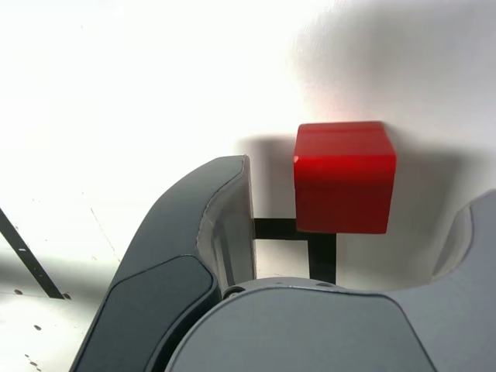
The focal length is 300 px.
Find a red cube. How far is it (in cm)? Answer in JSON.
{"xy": [344, 177], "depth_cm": 12.4}
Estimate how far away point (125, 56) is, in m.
0.158
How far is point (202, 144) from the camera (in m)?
0.177
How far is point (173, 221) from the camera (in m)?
0.087
